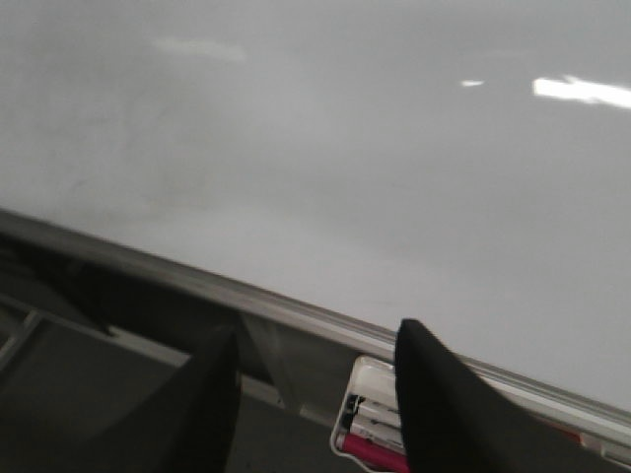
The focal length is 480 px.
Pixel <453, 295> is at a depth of 266 millimetres.
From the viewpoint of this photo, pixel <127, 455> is 65 millimetres away.
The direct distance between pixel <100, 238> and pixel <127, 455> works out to 317 millimetres.
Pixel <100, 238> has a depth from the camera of 352 millimetres.
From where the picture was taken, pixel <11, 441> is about 1108 millimetres away.
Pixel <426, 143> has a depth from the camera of 245 millimetres.
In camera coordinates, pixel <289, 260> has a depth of 299 millimetres.
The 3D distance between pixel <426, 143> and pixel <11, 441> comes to 1267 millimetres.
